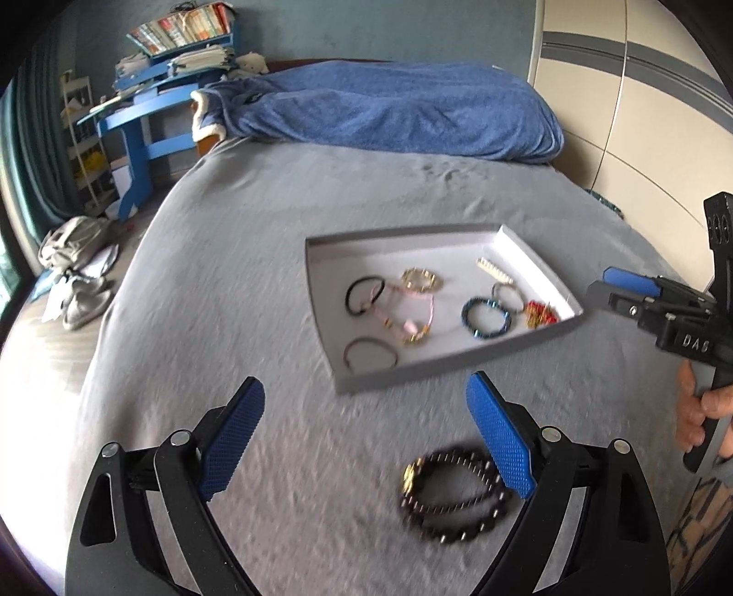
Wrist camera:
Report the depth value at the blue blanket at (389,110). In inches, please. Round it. 31 inches
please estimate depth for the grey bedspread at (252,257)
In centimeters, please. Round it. 35 centimeters
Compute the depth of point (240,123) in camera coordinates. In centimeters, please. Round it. 71 centimeters
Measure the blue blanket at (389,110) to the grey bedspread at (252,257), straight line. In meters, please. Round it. 0.76 meters
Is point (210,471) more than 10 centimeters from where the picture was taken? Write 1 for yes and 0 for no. 0
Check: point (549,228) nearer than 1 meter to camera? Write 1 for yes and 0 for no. 1
